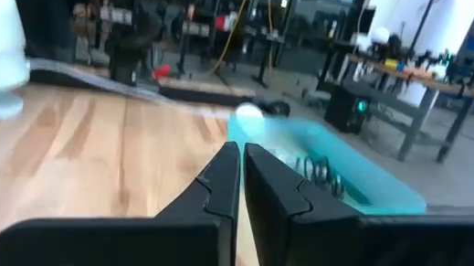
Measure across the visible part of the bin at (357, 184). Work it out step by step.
Actual span ≈ 29.2 cm
Edges: (229, 122), (425, 202)
Span in pixels = √((425 - 229)² + (202 - 122)²) = 212 px
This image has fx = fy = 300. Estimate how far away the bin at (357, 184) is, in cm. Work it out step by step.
Depth = focal length · actual span / span in pixels = 300 · 29.2 / 212 = 41.3 cm
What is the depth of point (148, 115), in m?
0.61
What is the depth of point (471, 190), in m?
2.72
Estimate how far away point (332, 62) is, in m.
4.56
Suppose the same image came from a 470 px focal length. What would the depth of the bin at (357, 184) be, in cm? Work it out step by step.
Depth = focal length · actual span / span in pixels = 470 · 29.2 / 212 = 64.7 cm
